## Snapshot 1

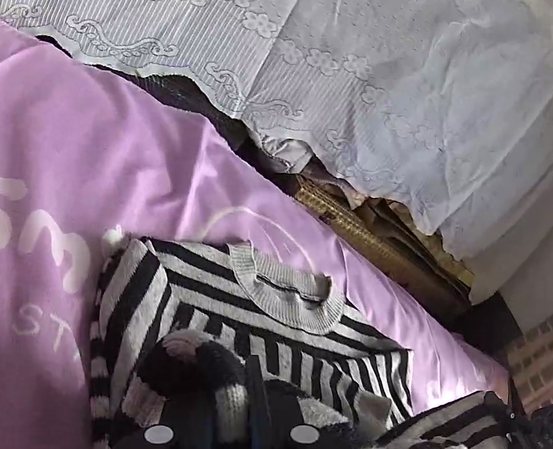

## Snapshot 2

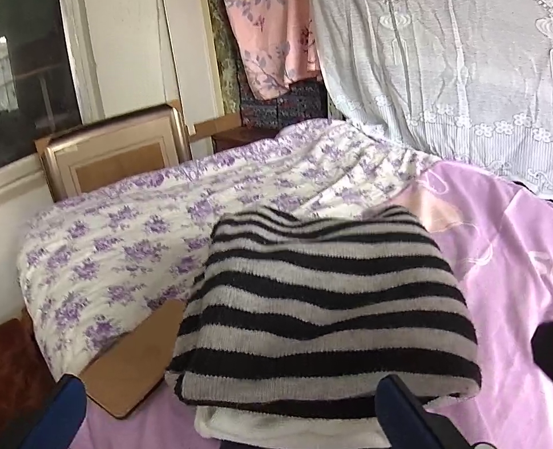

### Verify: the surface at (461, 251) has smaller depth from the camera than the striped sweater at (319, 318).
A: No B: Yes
A

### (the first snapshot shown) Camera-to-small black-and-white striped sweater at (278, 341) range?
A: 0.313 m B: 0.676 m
A

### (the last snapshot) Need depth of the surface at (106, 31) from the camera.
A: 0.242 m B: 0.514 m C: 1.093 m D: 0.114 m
C

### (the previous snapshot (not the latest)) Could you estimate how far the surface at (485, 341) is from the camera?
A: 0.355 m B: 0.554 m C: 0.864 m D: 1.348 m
C

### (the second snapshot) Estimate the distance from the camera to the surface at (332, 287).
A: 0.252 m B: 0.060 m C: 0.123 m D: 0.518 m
A

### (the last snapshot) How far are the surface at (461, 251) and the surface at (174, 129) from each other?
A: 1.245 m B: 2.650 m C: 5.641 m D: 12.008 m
A

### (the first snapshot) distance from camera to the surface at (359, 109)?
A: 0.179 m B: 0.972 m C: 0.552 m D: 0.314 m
C

